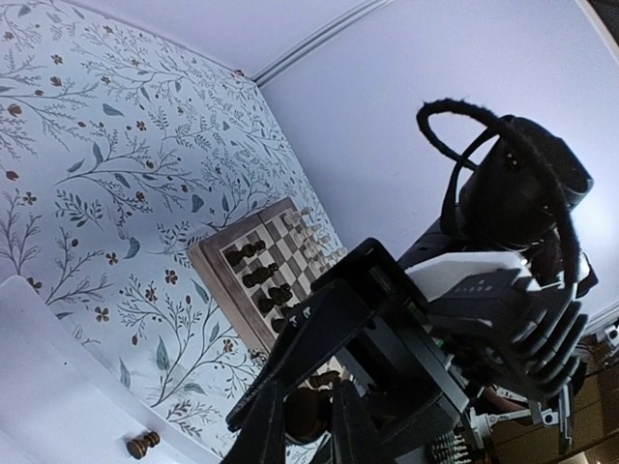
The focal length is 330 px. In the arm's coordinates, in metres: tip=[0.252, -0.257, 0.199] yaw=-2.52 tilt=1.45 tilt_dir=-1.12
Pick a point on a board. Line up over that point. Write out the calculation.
Board: at (237, 300)
Going straight down, the gripper lands at: (307, 393)
Error right in the image ≈ 0.100 m (measured in the arm's xy plane; from this camera angle, the point appears left of the landing spot)
Error up in the image ≈ 0.186 m
Image right, in the arm's axes = (cos(yaw), sin(yaw)) = (cos(-2.52), sin(-2.52)) = (-0.813, -0.582)
Image up, in the arm's axes = (-sin(yaw), cos(yaw)) = (0.582, -0.813)
Move = error right × image right + error up × image up = 0.100 × (-0.813, -0.582) + 0.186 × (0.582, -0.813) = (0.027, -0.209) m
Goal = tip + move = (0.252, -0.257) + (0.027, -0.209) = (0.279, -0.466) m
Length of the move = √(0.027² + (-0.209)²) = 0.211 m
Already lined up (within 0.02 m)? 0.211 ≥ 0.02, so no
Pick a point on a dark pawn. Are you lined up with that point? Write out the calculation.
Dark pawn: at (252, 279)
Going straight down, the gripper lands at: (307, 393)
Error right in the image ≈ 0.105 m (measured in the arm's xy plane; from this camera angle, the point appears left of the landing spot)
Error up in the image ≈ 0.213 m
Image right, in the arm's axes = (cos(yaw), sin(yaw)) = (cos(-2.52), sin(-2.52)) = (-0.813, -0.582)
Image up, in the arm's axes = (-sin(yaw), cos(yaw)) = (0.582, -0.813)
Move = error right × image right + error up × image up = 0.105 × (-0.813, -0.582) + 0.213 × (0.582, -0.813) = (0.039, -0.234) m
Goal = tip + move = (0.252, -0.257) + (0.039, -0.234) = (0.291, -0.491) m
Length of the move = √(0.039² + (-0.234)²) = 0.237 m
Lined up (within 0.02 m)? 0.237 ≥ 0.02, so no
